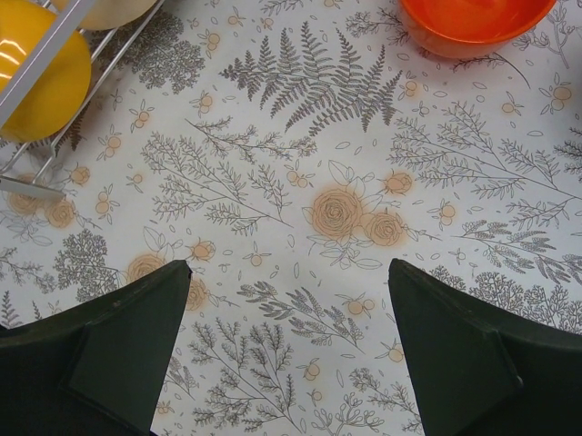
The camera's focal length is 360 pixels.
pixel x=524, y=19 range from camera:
25.0 centimetres
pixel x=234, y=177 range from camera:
30.8 centimetres
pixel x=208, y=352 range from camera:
29.6 centimetres
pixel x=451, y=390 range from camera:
9.1 centimetres
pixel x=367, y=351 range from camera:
28.0 centimetres
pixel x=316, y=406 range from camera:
28.1 centimetres
